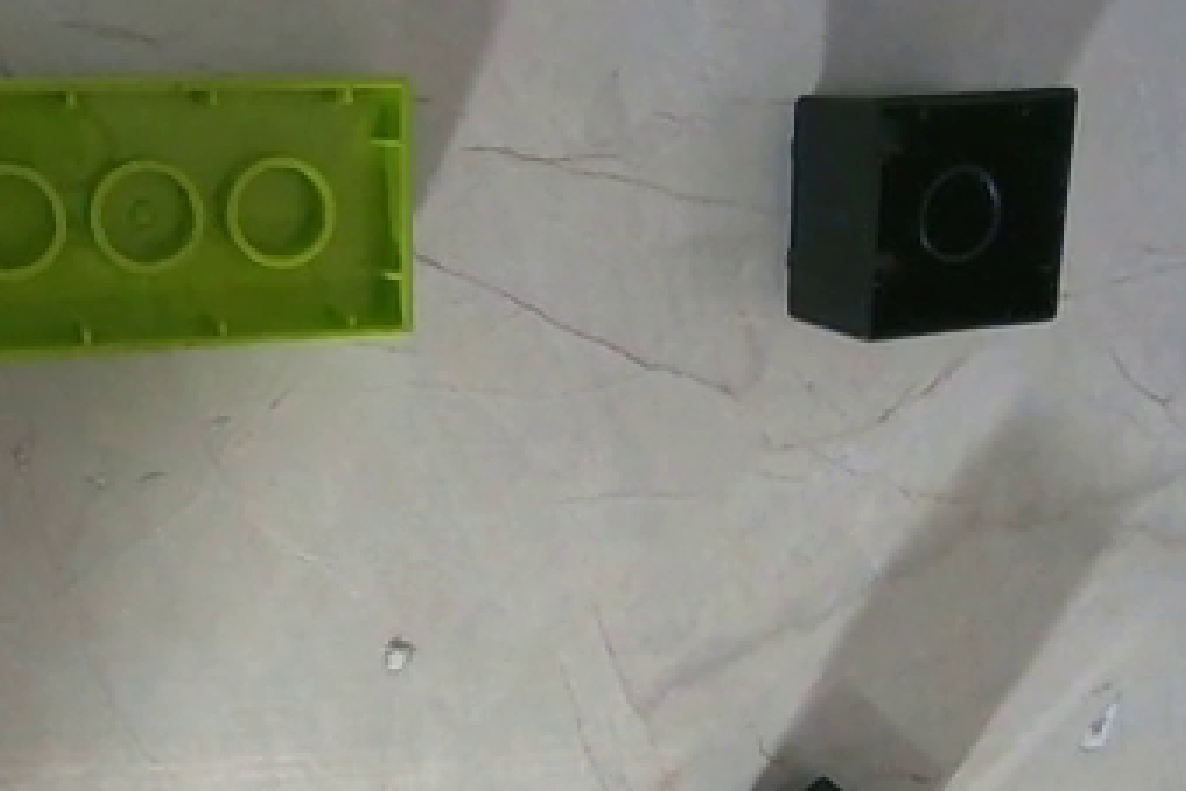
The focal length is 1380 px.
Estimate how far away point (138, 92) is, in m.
0.159
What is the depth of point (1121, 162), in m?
0.215
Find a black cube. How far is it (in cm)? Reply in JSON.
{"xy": [925, 197], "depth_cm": 18.0}
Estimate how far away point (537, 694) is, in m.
0.209
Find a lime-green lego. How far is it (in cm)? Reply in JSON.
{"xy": [99, 215], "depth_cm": 15.8}
